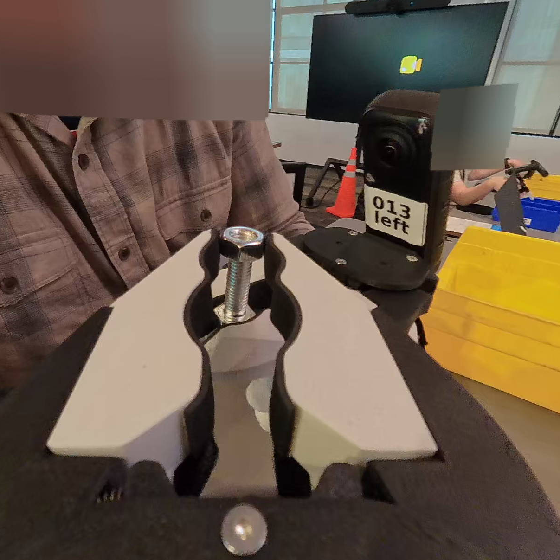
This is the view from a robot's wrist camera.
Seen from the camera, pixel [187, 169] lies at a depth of 0.398 m.
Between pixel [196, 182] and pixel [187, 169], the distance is 0.017 m.
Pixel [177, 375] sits 0.075 m from the camera.
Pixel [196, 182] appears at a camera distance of 0.406 m.
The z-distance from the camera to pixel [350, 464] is 0.065 m.
